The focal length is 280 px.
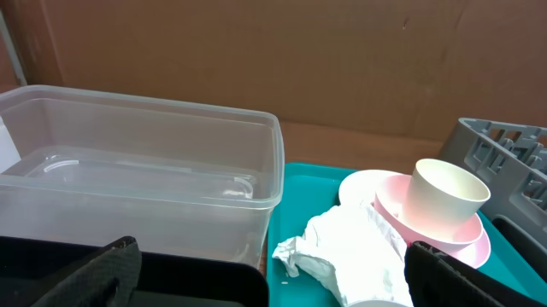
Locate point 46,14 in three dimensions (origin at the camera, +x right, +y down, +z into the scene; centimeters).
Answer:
(-44.8, -27.7, 54.1)

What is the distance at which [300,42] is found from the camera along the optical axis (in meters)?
0.55

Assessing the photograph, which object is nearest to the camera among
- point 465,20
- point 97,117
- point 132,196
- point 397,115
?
point 132,196

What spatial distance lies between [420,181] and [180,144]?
1.009 ft

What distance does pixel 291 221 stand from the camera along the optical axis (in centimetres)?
34.5

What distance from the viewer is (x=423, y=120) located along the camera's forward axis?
62.4 centimetres

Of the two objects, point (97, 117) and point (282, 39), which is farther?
point (282, 39)

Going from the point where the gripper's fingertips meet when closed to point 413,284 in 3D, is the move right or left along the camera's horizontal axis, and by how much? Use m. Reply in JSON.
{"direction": "right", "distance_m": 0.047}

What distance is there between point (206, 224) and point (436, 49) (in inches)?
21.94

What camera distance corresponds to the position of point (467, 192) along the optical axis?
30.1cm

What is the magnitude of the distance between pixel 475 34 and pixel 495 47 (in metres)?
0.05

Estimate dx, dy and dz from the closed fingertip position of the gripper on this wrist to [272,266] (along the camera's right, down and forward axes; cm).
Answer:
(-0.1, 7.7, 17.8)

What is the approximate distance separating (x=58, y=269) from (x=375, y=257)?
0.935 feet

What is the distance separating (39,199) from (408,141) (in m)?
0.63

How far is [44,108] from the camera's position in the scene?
0.36m

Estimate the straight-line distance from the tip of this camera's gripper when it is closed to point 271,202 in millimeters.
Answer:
122

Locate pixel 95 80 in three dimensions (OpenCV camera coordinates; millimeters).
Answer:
(-394, -163, 605)

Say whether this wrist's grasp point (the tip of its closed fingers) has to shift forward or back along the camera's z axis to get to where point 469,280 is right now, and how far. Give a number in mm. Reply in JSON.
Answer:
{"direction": "back", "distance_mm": 29}

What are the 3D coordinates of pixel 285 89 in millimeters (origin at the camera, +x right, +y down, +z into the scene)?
(24, -141, 598)

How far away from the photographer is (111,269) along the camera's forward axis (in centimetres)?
7.8

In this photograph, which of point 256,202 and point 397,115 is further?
point 397,115

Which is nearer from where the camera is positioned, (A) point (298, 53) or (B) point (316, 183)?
(B) point (316, 183)

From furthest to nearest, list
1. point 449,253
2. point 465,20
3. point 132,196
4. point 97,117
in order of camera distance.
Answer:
point 465,20, point 97,117, point 449,253, point 132,196

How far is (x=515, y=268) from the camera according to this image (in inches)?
12.59

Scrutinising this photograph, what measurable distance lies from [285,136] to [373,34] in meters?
0.26

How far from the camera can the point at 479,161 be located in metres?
0.42

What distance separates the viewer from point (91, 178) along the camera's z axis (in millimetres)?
365
